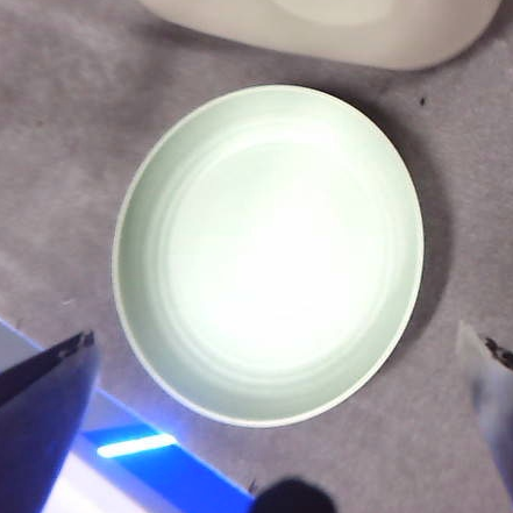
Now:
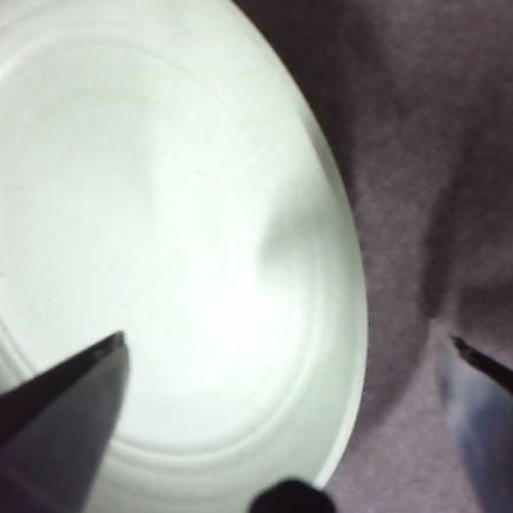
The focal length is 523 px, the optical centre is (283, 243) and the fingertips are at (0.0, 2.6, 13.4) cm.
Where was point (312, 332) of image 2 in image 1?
[379, 300]
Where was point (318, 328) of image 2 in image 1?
[383, 297]
